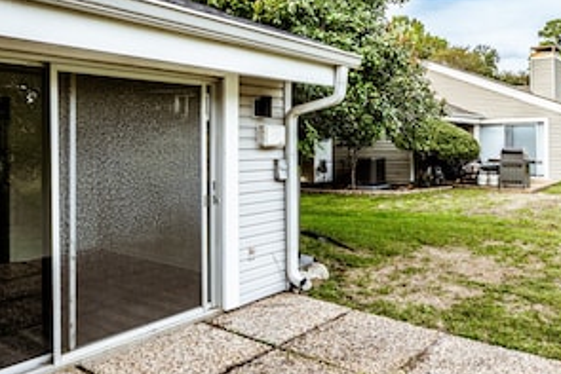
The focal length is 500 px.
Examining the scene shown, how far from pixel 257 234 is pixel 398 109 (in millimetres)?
4537

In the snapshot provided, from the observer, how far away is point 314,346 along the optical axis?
385 centimetres

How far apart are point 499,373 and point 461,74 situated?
1545 centimetres

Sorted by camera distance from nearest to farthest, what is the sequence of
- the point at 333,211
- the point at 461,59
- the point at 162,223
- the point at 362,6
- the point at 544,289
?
the point at 162,223, the point at 544,289, the point at 362,6, the point at 333,211, the point at 461,59

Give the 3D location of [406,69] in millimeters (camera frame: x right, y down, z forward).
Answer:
(2159, -2007, 8119)

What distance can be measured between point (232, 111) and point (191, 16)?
1207mm

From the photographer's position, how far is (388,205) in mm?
11163

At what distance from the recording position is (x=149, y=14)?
10.4 ft

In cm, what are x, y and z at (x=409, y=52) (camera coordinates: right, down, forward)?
(219, -227, 798)

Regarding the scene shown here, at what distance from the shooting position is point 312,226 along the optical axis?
894 centimetres

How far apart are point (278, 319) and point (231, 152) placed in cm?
150

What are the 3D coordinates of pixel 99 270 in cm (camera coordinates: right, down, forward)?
(-124, 57, 382)

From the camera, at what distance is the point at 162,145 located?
13.6 feet

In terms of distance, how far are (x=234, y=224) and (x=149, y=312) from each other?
989 millimetres

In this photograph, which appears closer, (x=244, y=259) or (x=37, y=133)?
(x=37, y=133)

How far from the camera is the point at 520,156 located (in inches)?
524

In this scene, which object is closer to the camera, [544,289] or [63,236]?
[63,236]

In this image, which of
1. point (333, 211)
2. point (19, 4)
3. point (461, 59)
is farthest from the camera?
point (461, 59)

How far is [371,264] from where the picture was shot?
6.25m

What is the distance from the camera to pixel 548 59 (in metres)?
16.6

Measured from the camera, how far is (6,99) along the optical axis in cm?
342

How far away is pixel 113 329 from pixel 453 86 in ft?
52.5

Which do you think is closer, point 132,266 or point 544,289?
point 132,266
